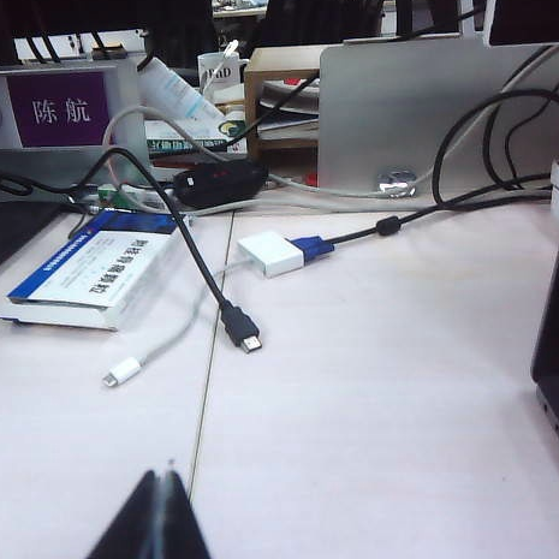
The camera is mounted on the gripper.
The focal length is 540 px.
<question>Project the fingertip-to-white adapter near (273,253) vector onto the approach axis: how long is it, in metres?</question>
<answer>0.371 m</answer>
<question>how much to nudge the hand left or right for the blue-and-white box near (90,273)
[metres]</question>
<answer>left: 0.098 m</answer>
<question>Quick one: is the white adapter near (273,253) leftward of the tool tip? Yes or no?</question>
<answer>no</answer>
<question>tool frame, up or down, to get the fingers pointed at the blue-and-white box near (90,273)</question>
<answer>down</answer>
